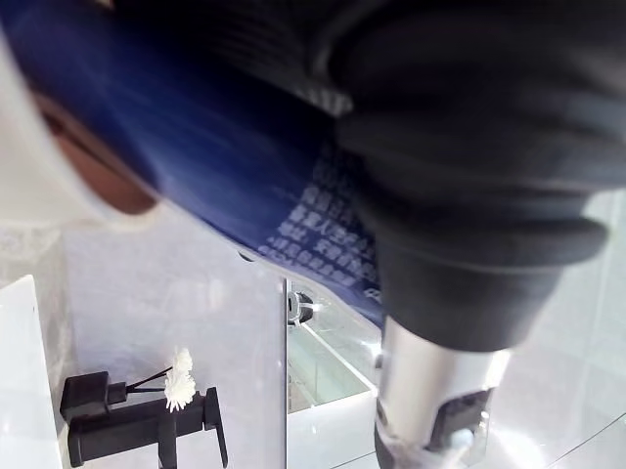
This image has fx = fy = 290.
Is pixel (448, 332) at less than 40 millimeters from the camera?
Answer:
Nope.
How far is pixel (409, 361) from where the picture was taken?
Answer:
Approx. 68 millimeters.
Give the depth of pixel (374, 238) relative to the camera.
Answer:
Approx. 63 millimeters.
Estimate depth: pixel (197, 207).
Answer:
Approx. 63 millimeters.
